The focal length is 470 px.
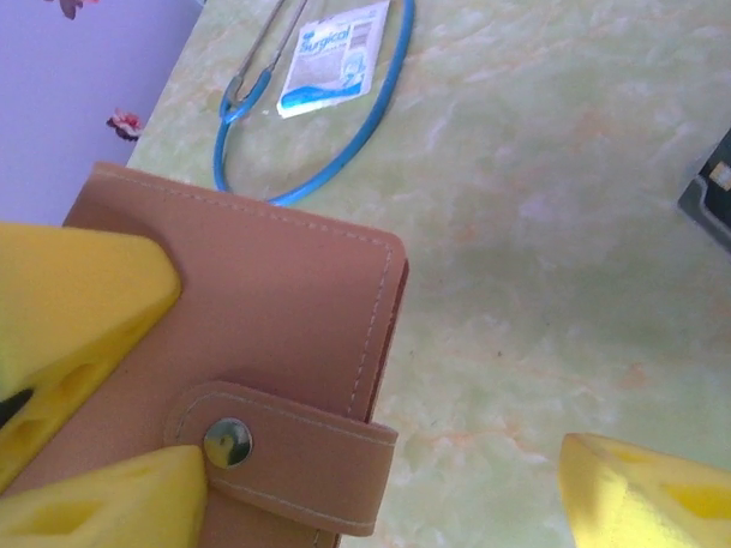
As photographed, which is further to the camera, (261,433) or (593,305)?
(593,305)

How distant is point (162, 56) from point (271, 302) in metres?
0.66

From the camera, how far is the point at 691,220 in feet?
0.75

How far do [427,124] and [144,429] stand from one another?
11.61 inches

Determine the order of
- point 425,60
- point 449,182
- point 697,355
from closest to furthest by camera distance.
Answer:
point 697,355, point 449,182, point 425,60

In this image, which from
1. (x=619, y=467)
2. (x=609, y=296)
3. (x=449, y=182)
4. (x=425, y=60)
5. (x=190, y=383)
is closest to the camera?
(x=619, y=467)

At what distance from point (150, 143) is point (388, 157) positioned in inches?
12.99

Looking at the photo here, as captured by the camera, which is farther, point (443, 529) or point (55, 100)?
point (55, 100)

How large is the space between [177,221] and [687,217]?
240mm

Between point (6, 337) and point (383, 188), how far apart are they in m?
0.28

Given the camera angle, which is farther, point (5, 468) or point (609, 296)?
point (609, 296)

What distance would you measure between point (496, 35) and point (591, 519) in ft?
1.11

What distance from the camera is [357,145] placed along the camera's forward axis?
1.180ft

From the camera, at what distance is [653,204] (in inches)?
9.49

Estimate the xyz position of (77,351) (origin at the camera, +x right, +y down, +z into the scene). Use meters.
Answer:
(-0.050, 0.014, 0.081)

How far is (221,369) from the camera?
0.325ft

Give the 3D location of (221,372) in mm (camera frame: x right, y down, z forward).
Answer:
(-30, 21, 99)

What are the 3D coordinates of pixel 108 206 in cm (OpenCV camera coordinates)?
(-5.7, -1.5, 10.5)

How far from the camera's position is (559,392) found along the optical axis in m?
0.23

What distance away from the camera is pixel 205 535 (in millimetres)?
90

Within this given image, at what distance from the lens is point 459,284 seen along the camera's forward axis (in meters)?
0.28

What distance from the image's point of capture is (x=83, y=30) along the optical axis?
0.56 metres

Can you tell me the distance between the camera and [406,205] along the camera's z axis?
32.3 cm
